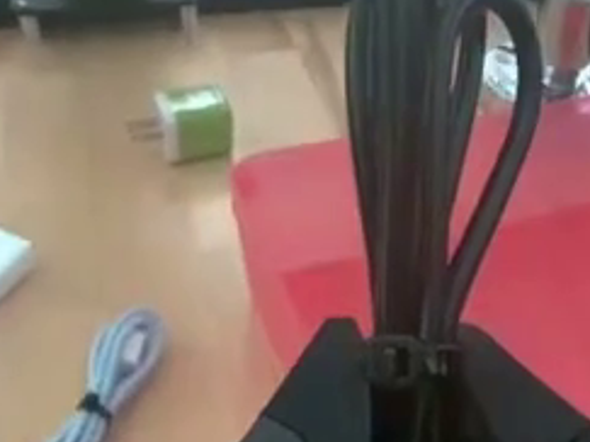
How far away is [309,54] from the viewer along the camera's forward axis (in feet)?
1.808

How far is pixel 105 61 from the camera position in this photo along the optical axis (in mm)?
533

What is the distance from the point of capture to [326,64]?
0.541 metres

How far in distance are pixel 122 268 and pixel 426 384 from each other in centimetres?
30.8

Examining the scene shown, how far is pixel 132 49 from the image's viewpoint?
1.788 ft

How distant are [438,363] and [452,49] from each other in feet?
0.143

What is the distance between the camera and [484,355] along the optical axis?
0.092 meters

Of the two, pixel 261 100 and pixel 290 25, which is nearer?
pixel 261 100

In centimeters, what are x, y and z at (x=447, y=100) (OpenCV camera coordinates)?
(2.1, -1.7, 10.9)

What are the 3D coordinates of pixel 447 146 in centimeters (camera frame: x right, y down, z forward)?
(2.1, -1.0, 10.9)

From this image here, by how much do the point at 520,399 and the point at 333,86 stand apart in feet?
1.483

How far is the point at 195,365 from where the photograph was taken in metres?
0.344

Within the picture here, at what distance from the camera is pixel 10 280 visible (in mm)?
370

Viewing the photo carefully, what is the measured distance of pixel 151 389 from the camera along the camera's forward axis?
1.093 feet

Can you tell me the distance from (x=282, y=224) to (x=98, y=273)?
0.094m

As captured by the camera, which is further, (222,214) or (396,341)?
(222,214)

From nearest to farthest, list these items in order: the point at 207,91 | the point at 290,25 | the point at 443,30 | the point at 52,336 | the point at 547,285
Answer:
the point at 443,30, the point at 52,336, the point at 547,285, the point at 207,91, the point at 290,25

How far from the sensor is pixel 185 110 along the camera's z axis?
17.21 inches

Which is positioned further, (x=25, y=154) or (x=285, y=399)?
(x=25, y=154)

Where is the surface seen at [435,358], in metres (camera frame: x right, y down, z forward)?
(0.017, 0.017, 0.095)

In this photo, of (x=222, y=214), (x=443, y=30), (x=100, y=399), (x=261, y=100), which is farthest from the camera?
(x=261, y=100)

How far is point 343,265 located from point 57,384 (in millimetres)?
143

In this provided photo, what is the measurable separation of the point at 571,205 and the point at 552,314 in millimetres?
85
